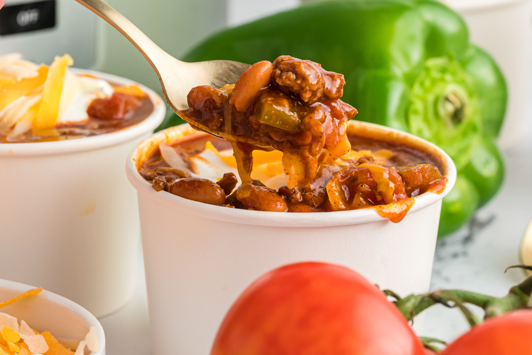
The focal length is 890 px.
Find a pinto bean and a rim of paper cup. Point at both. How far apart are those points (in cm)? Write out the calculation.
Pinto bean: pixel (198, 190), depth ≈ 26.3 cm
Rim of paper cup: pixel (285, 216), depth ≈ 25.1 cm
Difference across the image ≈ 2.6 cm
Depth difference = 26.3 - 25.1 = 1.2 cm
Distance = √(difference across the image² + depth difference²) = √(2.6² + 1.2²) = 2.9 cm
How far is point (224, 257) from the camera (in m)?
0.262
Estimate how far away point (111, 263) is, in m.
0.340
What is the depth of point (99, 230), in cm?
32.8
